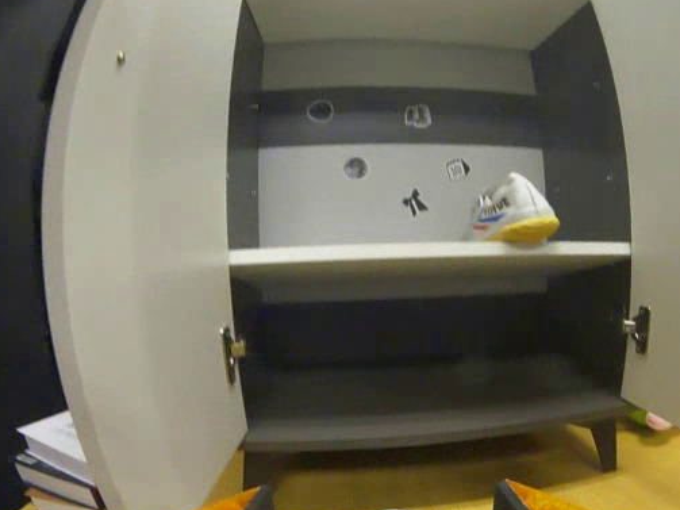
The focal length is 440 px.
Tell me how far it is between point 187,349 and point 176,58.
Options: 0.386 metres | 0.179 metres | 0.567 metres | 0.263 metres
0.263 metres
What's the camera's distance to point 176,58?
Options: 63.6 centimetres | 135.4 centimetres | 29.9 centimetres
29.9 centimetres
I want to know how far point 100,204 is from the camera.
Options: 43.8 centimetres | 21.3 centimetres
21.3 centimetres
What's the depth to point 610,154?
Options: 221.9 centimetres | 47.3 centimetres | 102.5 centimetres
47.3 centimetres
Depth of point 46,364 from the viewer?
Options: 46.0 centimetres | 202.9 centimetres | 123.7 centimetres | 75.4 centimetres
75.4 centimetres
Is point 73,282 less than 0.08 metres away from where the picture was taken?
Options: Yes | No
No
